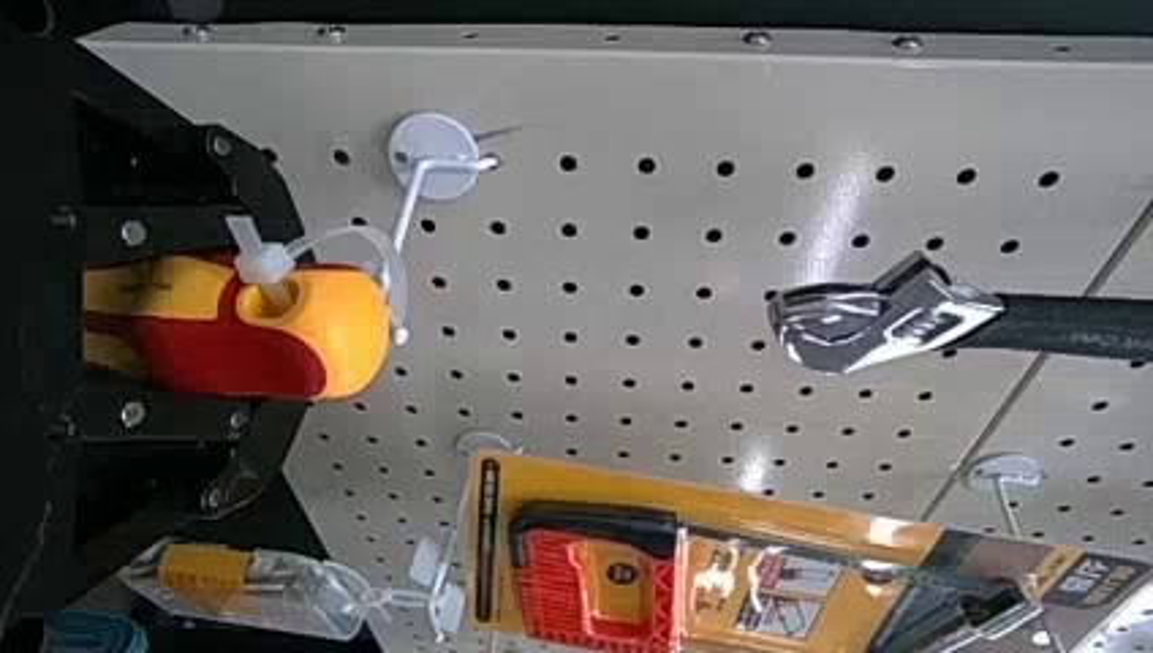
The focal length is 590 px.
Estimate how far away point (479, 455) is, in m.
0.24
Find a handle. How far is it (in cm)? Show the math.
Position in the image: (1091, 327)
Edges: (1053, 351), (1057, 297)
Size in the image = √((1057 − 1053)² + (351 − 297)²) = 54 px
Physical size ≈ 1.4 cm
Depth = focal length × physical size / size in the image = 590 × 1.4 / 54 = 15.3 cm
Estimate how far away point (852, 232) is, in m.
0.23
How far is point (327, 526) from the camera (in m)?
0.41
